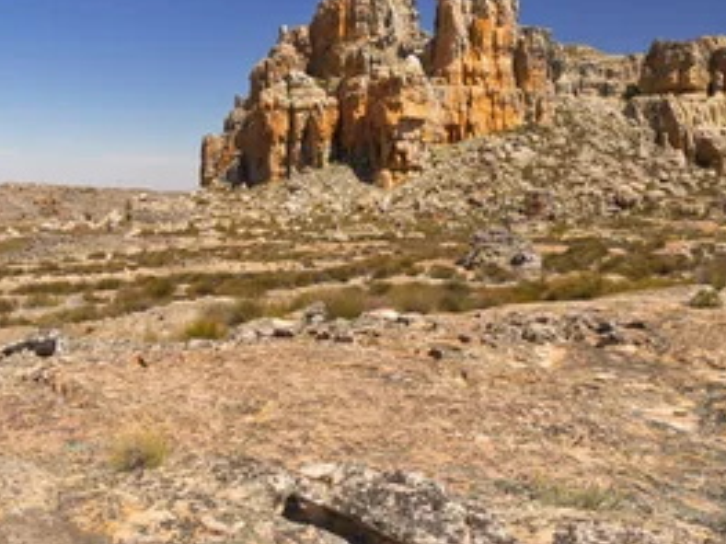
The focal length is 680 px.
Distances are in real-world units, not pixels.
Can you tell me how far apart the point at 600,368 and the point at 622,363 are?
585 millimetres

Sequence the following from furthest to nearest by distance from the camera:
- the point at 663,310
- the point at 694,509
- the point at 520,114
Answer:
the point at 520,114, the point at 663,310, the point at 694,509

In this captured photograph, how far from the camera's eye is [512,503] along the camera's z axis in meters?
6.41

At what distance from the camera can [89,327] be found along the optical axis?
16.4m

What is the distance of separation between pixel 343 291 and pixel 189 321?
636 cm

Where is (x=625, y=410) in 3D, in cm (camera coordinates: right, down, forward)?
(314, 177, 989)

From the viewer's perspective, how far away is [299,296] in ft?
67.6

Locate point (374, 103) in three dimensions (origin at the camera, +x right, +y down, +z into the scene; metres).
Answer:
(0.38, -17.62, 74.60)

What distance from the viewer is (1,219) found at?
68705 mm

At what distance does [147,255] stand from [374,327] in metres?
25.5

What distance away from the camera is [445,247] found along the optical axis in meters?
38.0

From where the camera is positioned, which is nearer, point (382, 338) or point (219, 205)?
point (382, 338)

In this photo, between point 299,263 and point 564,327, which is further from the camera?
point 299,263

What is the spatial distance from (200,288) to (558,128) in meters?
67.9

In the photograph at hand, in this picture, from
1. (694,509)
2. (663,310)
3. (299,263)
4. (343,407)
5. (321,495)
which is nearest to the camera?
(321,495)

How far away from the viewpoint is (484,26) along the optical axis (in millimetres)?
82831

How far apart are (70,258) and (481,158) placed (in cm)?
4841

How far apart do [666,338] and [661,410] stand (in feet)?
13.0

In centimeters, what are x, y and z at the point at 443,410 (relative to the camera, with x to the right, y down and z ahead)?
(86, 169, 889)

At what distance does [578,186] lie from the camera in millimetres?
71129

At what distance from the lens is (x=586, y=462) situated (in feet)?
25.6

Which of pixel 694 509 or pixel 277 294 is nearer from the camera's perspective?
pixel 694 509

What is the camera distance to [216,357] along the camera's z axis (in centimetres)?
1099
